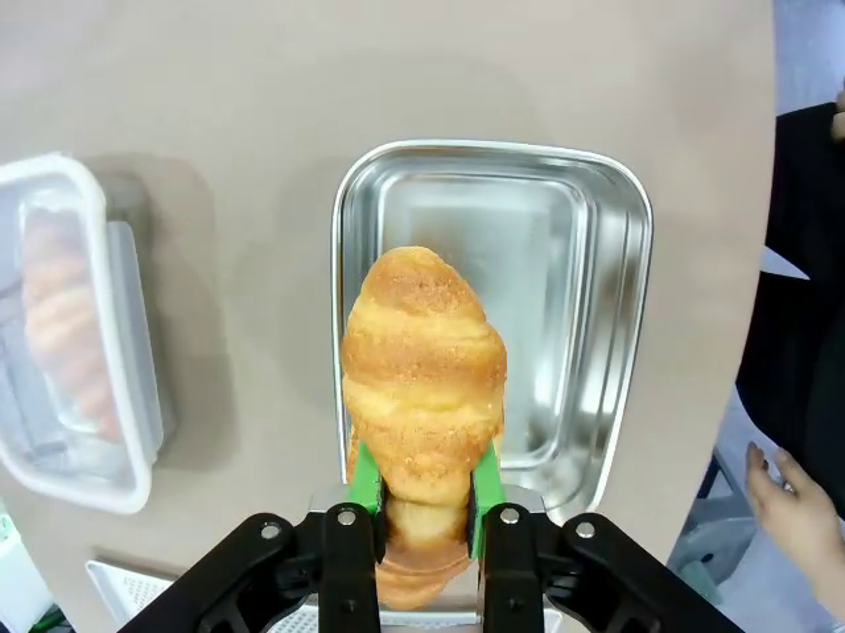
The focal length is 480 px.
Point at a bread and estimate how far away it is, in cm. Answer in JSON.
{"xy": [424, 359], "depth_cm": 11.3}
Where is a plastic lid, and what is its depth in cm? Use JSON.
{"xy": [71, 445], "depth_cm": 24.9}
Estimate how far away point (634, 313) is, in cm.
19.3
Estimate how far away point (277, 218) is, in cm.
23.0
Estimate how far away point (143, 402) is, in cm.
20.7
